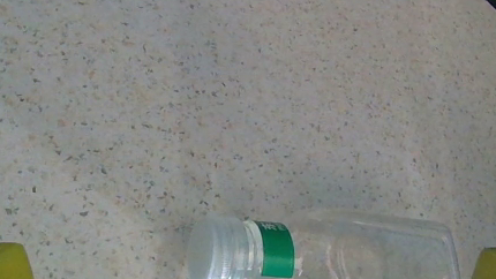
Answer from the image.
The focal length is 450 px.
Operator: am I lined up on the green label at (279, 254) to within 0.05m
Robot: no
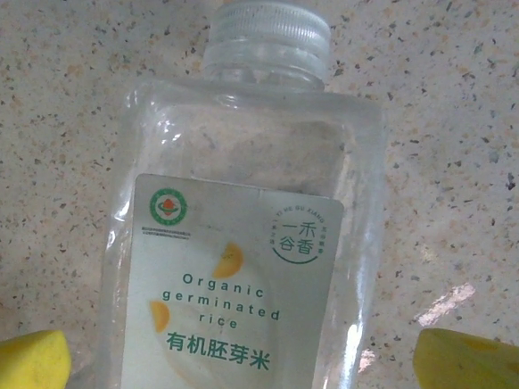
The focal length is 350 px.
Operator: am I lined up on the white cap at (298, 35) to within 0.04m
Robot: no
